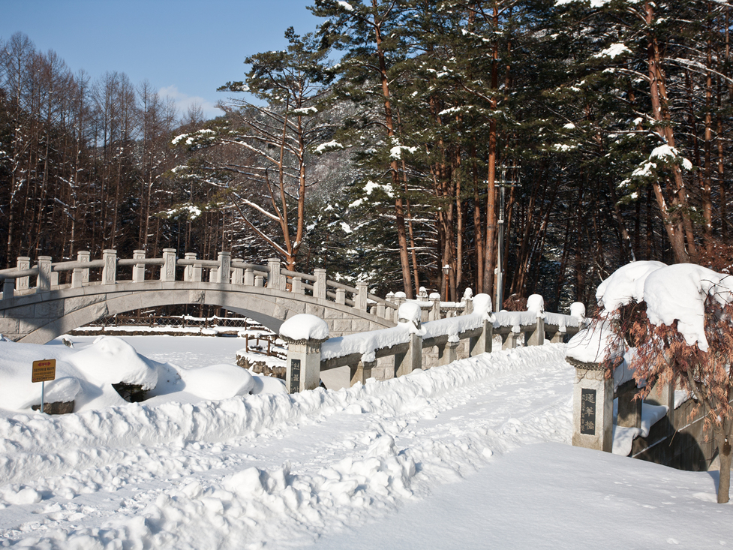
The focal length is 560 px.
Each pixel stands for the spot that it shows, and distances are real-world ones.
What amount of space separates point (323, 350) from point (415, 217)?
20.8 m

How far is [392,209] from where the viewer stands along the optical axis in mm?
28835

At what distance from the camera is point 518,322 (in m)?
16.2

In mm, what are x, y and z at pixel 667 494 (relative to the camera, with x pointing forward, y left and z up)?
(5532, -2994, -2188)

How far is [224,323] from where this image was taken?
33032 mm

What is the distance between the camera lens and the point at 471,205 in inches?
1329

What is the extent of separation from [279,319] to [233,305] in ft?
5.66

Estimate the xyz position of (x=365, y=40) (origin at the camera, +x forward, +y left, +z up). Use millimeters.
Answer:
(23970, 30, 10049)

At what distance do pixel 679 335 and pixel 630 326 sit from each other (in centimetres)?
62

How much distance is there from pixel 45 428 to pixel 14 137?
28293mm

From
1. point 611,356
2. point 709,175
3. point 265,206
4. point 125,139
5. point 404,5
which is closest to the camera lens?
point 611,356

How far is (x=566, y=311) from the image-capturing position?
40.5 metres

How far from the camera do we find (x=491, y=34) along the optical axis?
2034cm

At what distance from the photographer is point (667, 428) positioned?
10100mm

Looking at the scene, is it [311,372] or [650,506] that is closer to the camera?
[650,506]

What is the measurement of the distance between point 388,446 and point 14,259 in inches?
1062

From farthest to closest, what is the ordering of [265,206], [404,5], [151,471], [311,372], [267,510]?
[265,206], [404,5], [311,372], [151,471], [267,510]

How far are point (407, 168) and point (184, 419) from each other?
2292 centimetres

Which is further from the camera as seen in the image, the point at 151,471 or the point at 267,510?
the point at 151,471

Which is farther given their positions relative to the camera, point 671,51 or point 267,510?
point 671,51

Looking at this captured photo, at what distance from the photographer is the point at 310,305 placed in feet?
66.0

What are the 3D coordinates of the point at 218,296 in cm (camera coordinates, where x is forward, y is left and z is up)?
(1852, 489, -70)

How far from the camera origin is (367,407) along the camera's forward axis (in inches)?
333
